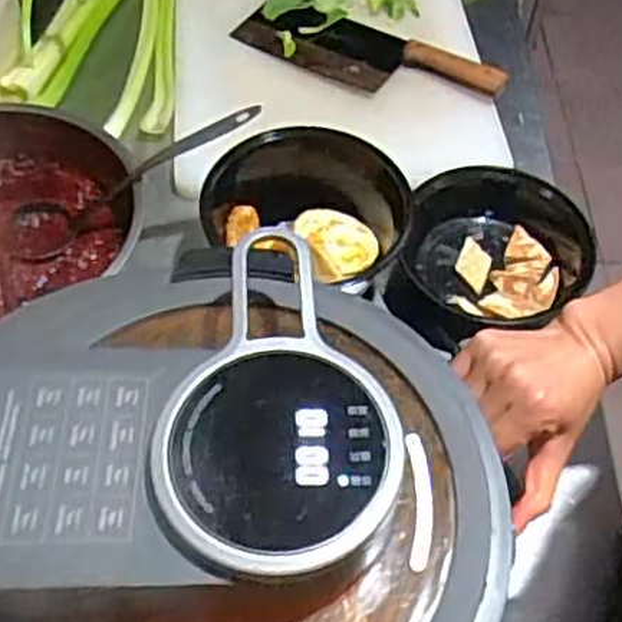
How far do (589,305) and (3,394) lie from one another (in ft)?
1.171

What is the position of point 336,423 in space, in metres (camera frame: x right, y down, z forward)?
(0.013, 0.053, 0.406)

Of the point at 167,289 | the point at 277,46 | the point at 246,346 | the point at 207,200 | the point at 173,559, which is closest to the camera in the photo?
the point at 173,559

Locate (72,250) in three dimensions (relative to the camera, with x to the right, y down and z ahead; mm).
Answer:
(-202, -52, 731)

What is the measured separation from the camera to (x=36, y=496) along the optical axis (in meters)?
0.395

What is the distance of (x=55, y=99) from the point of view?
861mm

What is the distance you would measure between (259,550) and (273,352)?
0.101 m

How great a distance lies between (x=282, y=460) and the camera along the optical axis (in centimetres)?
39.5

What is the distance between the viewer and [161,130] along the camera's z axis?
0.843m

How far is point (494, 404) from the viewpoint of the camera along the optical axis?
1.684ft

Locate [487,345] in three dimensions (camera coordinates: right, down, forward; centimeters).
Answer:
(11.3, 2.2, 52.8)

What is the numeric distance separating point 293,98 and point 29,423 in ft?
1.809

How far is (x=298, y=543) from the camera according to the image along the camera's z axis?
0.373m

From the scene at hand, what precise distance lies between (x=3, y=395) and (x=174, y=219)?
0.397m

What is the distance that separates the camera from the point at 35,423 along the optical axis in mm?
414

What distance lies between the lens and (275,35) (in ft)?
3.052

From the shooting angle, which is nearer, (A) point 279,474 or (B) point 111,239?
(A) point 279,474

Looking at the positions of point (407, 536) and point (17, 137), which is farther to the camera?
point (17, 137)

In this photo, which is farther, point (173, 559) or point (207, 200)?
point (207, 200)

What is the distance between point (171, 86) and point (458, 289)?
14.66 inches

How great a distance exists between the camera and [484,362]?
0.525m

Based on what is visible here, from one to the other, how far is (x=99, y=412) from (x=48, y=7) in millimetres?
619

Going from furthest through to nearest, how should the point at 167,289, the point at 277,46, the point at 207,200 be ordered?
the point at 277,46 → the point at 207,200 → the point at 167,289
